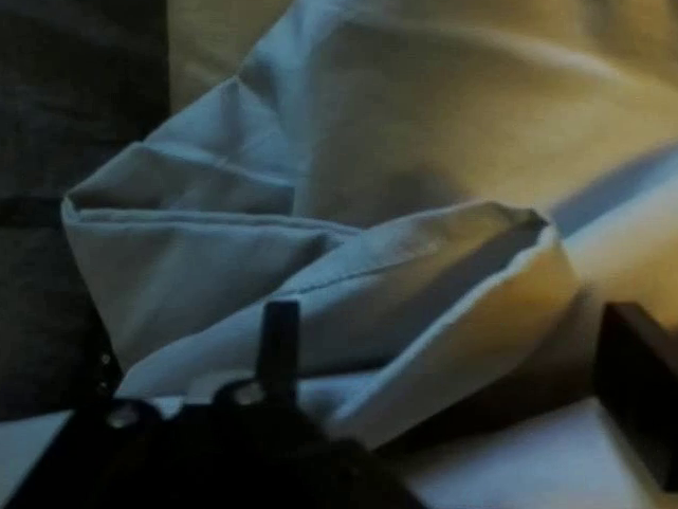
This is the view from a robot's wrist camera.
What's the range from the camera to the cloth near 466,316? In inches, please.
6.6
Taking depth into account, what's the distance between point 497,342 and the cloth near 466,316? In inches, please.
0.5
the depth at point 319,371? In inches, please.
7.0
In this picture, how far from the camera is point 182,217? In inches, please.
7.5
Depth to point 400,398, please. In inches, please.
6.6
